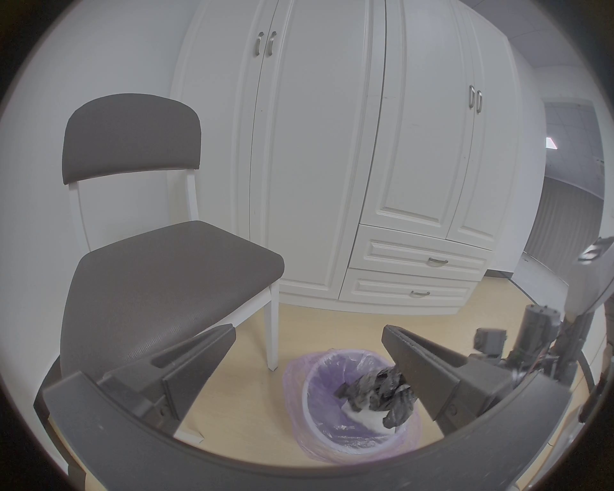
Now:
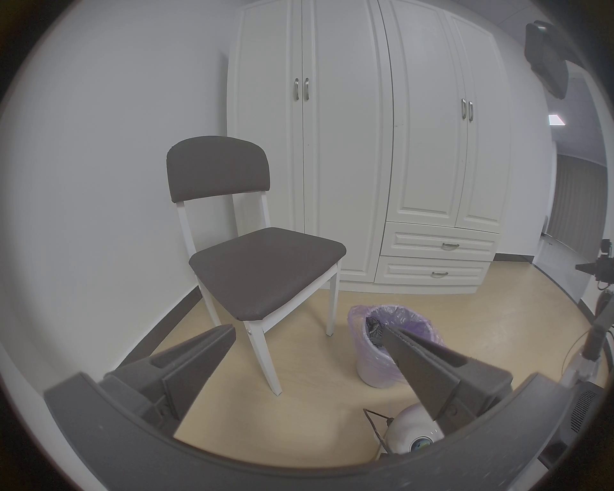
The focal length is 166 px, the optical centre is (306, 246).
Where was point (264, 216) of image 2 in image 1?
[190, 204]
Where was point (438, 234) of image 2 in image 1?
[425, 247]
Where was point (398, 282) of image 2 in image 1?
[368, 300]
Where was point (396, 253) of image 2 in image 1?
[368, 266]
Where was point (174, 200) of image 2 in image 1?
[65, 181]
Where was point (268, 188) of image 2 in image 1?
[197, 165]
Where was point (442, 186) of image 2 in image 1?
[437, 186]
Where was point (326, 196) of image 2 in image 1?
[280, 182]
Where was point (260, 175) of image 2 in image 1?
[188, 147]
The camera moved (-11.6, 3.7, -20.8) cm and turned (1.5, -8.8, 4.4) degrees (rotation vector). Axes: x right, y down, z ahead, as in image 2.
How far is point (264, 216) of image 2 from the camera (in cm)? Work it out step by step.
Same point in image 1: (190, 204)
Lens distortion: too large to triangulate
Depth by eye ≈ 70.2 cm
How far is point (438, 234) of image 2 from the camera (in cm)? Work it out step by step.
Same point in image 1: (425, 247)
Lens distortion: too large to triangulate
Depth by eye ≈ 71.6 cm
